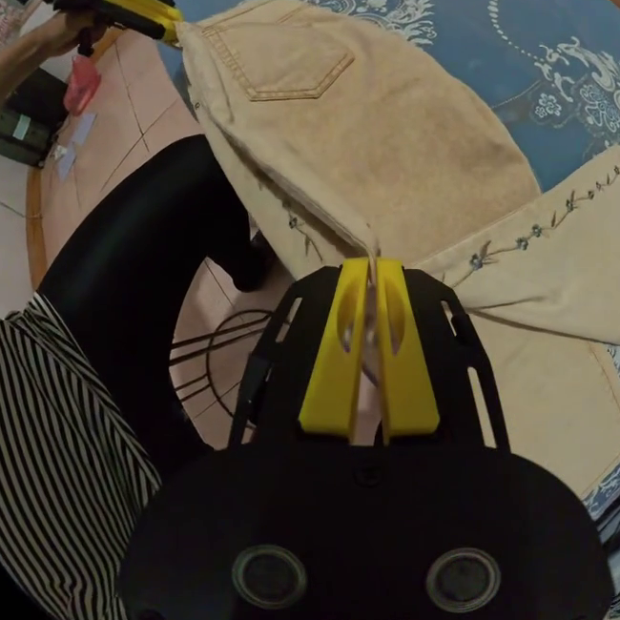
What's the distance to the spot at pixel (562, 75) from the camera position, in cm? about 17.7 cm
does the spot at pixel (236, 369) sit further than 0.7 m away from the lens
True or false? true
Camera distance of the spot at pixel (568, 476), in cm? about 21.8 cm
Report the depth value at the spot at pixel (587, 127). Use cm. about 18.0 cm
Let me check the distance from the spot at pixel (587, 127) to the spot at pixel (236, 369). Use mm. about 1218 mm
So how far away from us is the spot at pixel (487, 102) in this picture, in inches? about 9.0 in
